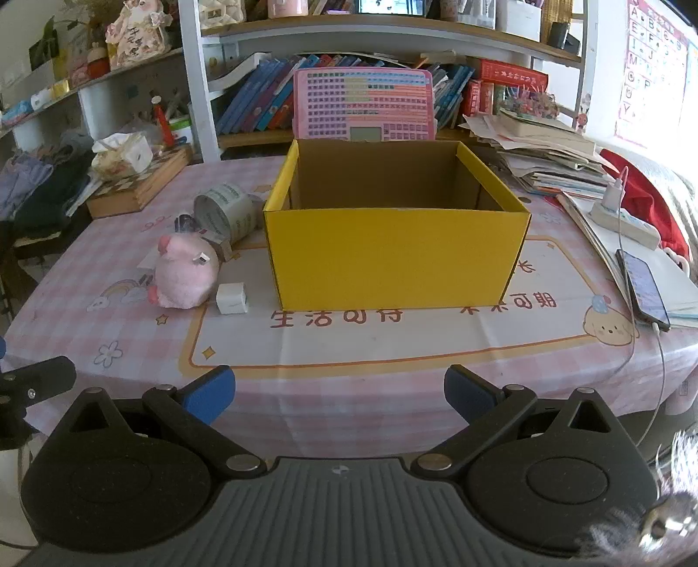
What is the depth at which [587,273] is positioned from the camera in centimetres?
36.7

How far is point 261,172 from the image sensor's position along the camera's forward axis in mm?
622

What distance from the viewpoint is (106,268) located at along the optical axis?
1.336 ft

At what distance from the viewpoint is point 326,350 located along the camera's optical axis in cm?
29.7

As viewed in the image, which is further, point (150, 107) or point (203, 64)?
point (150, 107)

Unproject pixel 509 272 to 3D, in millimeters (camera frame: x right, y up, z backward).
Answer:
(177, 19, -300)

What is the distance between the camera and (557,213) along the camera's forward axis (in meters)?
0.492

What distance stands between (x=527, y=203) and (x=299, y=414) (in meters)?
0.532

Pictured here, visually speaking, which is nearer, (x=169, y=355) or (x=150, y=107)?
(x=169, y=355)

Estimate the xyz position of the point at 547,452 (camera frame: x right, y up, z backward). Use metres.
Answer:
(0.043, -0.033, -0.050)

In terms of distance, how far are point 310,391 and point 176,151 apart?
677 mm

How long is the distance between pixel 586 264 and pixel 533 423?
45.3 cm

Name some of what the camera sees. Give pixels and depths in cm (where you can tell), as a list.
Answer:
- pink plush pig [185, 275]: 30.1 cm
- open yellow cardboard box [392, 257]: 28.6 cm
- white cube charger [232, 298]: 31.9 cm
- power strip [624, 220]
- phone [643, 290]

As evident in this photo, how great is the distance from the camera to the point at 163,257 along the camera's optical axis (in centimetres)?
29.6

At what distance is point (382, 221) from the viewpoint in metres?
0.260

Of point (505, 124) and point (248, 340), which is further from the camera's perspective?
point (505, 124)

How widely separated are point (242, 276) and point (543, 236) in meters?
0.448

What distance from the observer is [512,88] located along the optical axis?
63.7 cm
